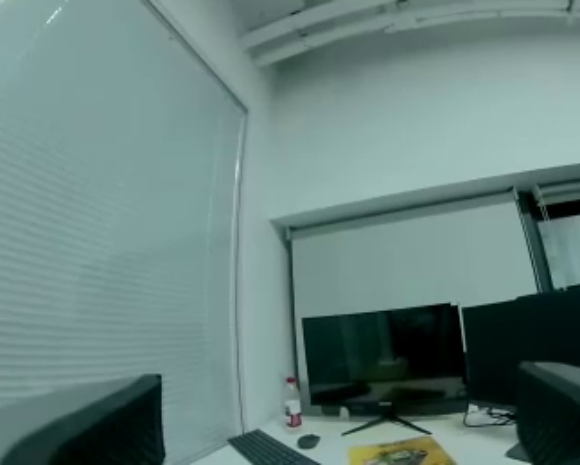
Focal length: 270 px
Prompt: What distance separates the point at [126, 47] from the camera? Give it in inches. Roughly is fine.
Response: 32 inches

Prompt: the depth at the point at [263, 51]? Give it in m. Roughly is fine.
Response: 1.62 metres

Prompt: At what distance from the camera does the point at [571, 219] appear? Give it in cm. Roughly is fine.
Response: 116 centimetres

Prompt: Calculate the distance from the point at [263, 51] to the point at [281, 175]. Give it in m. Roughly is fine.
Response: 0.85 metres

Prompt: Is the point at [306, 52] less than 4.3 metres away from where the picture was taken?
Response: yes

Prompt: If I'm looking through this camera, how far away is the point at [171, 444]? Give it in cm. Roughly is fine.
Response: 70 centimetres

